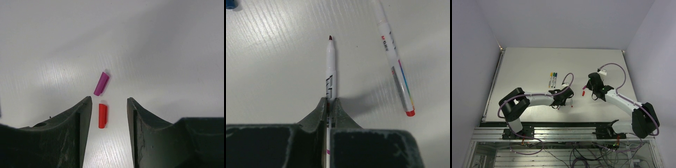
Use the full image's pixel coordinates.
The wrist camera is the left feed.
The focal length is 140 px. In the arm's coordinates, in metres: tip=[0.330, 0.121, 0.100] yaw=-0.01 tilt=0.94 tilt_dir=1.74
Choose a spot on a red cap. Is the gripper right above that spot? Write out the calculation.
Red cap: at (102, 116)
Where the gripper would land: (125, 94)
Error right in the image ≈ -0.039 m
Error up in the image ≈ -0.036 m
Image right, in the arm's axes = (cos(yaw), sin(yaw)) = (cos(-0.01), sin(-0.01)) = (1.000, -0.010)
Image up, in the arm's axes = (-sin(yaw), cos(yaw)) = (0.010, 1.000)
Move = error right * image right + error up * image up = -0.039 * (1.000, -0.010) + (-0.036) * (0.010, 1.000) = (-0.039, -0.036) m
Goal = tip + move = (0.330, 0.121) + (-0.039, -0.036) = (0.291, 0.085) m
Distance to move = sqrt((-0.039)^2 + (-0.036)^2) = 0.053 m
Lined up (within 0.02 m)? 0.053 >= 0.02, so no
